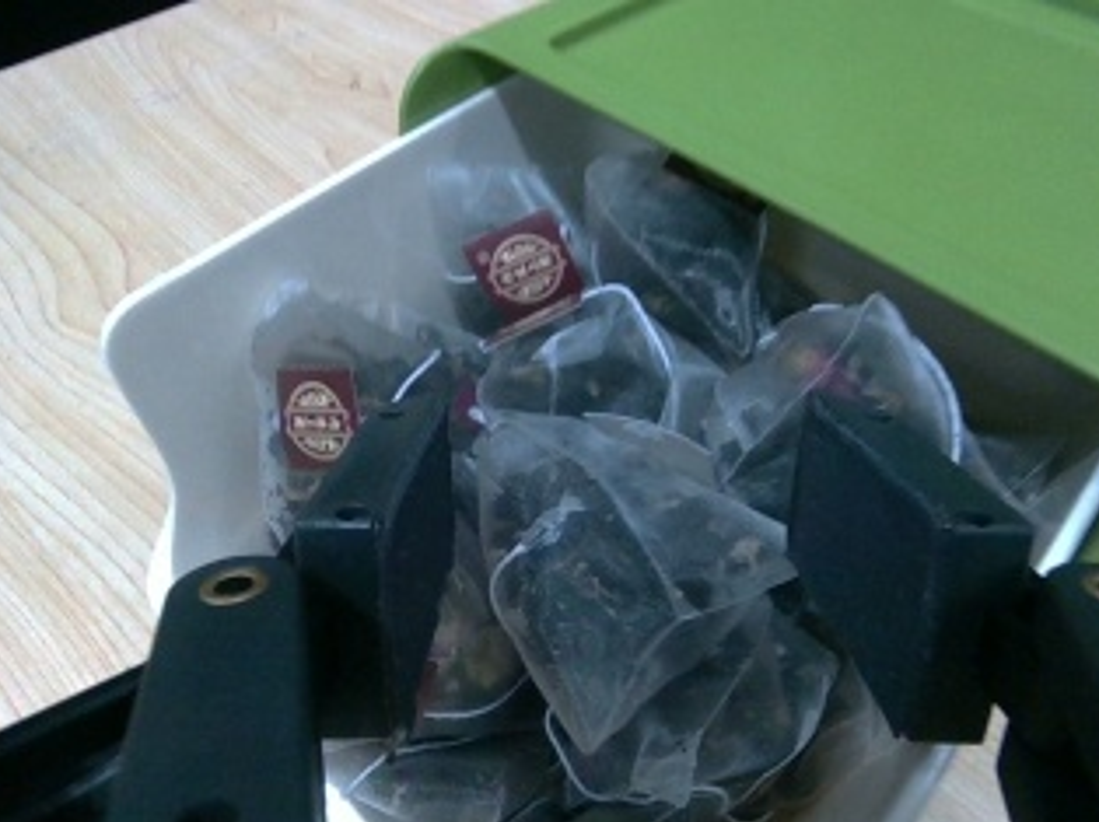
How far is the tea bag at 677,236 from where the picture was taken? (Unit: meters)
about 0.133 m

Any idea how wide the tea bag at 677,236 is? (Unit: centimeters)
about 2.3 cm

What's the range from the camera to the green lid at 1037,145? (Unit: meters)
about 0.139 m

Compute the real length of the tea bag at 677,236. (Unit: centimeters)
about 3.6 cm

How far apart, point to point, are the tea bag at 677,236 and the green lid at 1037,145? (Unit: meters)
about 0.070 m

